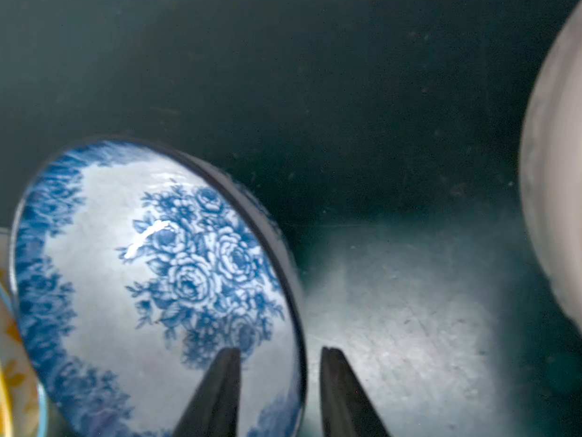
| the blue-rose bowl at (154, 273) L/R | left |
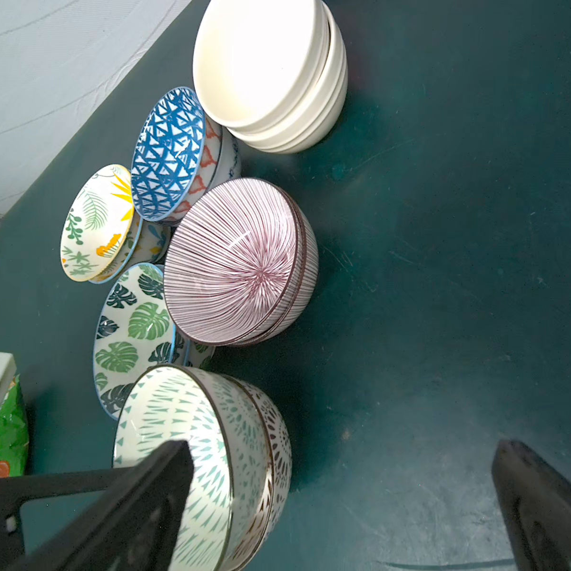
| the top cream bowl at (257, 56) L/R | left |
